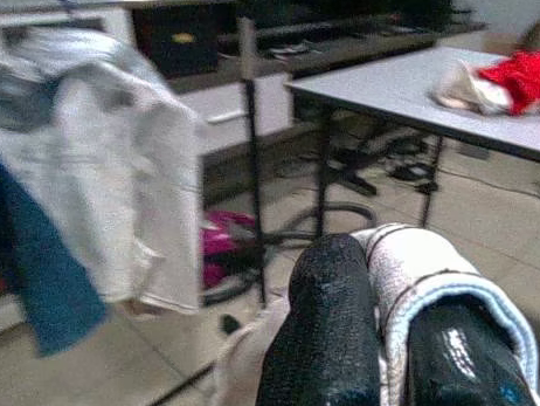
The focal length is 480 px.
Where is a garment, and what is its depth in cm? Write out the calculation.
Location: (84, 123)
Edges: (25, 39), (199, 275)
Span in pixels = sqrt((199 - 25)**2 + (275 - 39)**2) = 293 px
Actual span ~ 38.2 cm
Distance = focal length * actual span / span in pixels = 480 * 38.2 / 293 = 62.6 cm
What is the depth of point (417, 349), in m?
0.063
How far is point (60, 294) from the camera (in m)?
0.549
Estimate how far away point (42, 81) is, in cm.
60.8
